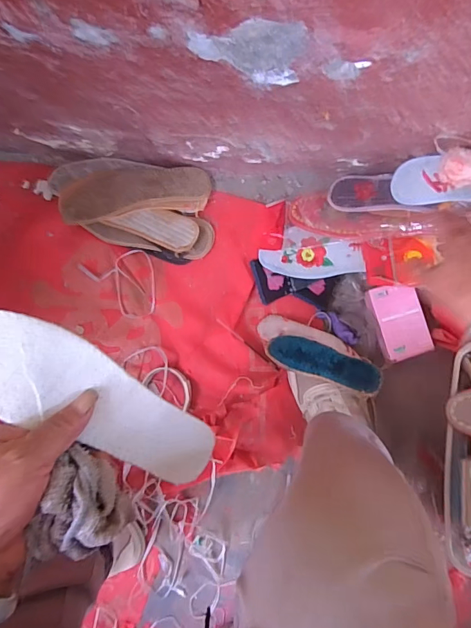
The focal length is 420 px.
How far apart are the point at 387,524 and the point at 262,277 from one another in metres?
0.455

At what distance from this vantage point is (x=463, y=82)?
0.411 metres

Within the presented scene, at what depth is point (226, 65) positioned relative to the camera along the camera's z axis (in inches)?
16.58

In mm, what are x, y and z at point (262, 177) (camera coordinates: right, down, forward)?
(45, -224, 685)

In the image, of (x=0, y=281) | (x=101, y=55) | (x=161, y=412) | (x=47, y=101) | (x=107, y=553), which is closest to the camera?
(x=161, y=412)

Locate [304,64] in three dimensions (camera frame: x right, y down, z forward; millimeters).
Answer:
(67, -243, 407)

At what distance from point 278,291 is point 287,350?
0.359ft

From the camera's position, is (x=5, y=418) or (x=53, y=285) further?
(x=53, y=285)

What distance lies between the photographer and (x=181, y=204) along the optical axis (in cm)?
67.8

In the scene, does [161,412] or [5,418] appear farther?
[161,412]

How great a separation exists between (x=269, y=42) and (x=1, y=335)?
33.9cm

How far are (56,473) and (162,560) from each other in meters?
0.531

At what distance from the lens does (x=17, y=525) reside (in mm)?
250

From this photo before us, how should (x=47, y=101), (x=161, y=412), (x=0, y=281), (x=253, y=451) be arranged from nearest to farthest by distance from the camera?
(x=161, y=412)
(x=47, y=101)
(x=253, y=451)
(x=0, y=281)

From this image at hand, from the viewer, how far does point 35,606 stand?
39.0cm

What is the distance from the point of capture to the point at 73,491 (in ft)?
0.861

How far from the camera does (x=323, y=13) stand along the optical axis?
1.107 ft

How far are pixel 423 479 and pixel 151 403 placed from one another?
19.55 inches

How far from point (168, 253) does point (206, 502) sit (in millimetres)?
410

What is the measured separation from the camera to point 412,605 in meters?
0.220

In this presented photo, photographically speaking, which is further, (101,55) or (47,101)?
(47,101)

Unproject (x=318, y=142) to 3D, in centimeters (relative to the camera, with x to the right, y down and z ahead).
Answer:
(11.1, -23.0, 56.2)

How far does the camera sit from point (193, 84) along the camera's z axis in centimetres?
46.1
